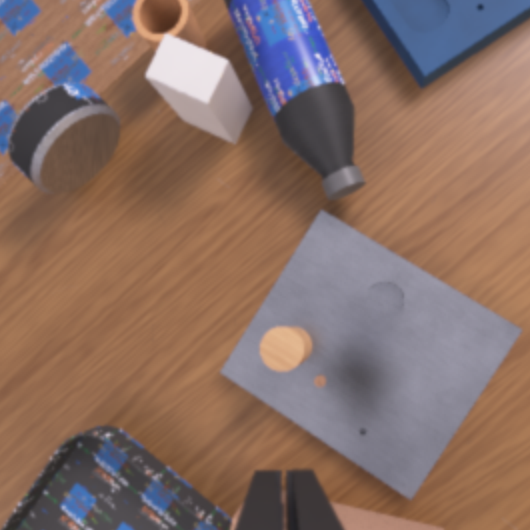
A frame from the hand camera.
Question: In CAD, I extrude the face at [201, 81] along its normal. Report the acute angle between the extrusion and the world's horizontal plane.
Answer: 90°

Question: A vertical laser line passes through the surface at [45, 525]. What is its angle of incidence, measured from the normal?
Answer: 0°

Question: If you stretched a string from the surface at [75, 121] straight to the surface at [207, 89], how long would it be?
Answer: 10.2 cm

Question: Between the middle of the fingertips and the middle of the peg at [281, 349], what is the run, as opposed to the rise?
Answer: 4.1 cm

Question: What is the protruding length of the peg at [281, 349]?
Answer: 6.2 cm

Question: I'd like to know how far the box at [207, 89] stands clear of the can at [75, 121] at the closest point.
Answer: 4.3 cm

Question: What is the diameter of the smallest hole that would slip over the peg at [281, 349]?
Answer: 3.0 cm

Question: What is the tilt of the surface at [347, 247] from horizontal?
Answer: 0°

